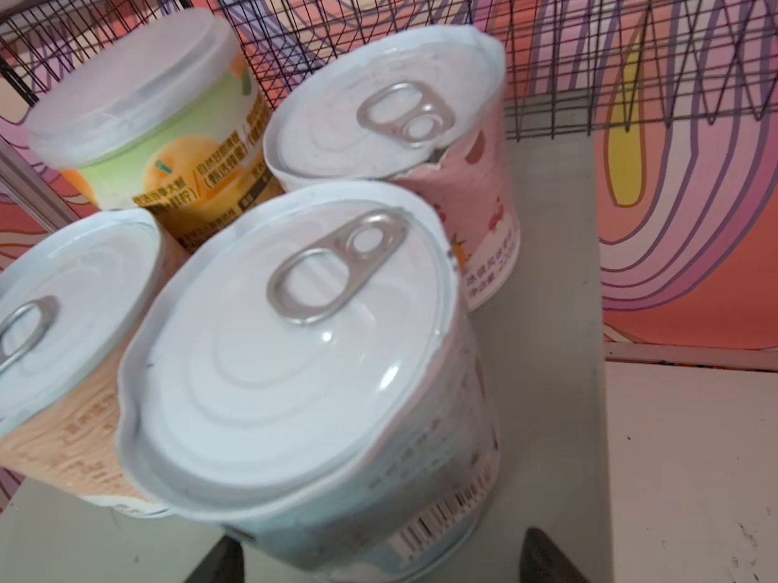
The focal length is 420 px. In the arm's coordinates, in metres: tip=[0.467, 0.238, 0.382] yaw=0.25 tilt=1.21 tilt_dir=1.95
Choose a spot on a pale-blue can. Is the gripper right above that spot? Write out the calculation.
Pale-blue can: at (305, 382)
Going straight down, the gripper lands at: (369, 552)
Gap right in the picture ~ 0.002 m
Gap up in the picture ~ 0.015 m
Picture right, in the arm's axes = (cos(yaw), sin(yaw)) = (cos(0.25), sin(0.25)) = (0.969, 0.247)
Picture up, in the arm's axes = (-sin(yaw), cos(yaw)) = (-0.247, 0.969)
Move = gap right * picture right + gap up * picture up = 0.002 * (0.969, 0.247) + 0.015 * (-0.247, 0.969) = (-0.002, 0.015) m
Goal = tip + move = (0.467, 0.238) + (-0.002, 0.015) = (0.465, 0.253) m
Distance to move = sqrt((-0.002)**2 + 0.015**2) = 0.015 m
Lined up (within 0.02 m)? 0.015 < 0.02, so yes
